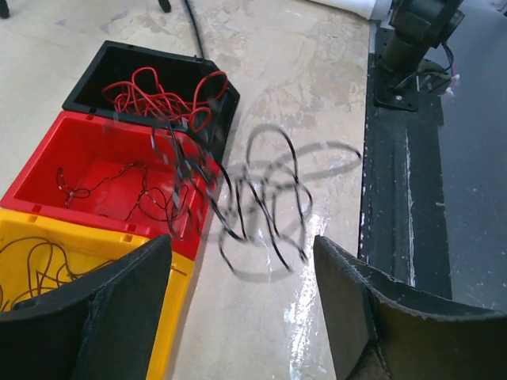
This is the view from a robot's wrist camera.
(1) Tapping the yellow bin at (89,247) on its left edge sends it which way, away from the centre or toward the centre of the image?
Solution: toward the centre
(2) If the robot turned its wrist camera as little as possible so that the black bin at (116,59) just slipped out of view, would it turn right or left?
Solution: right
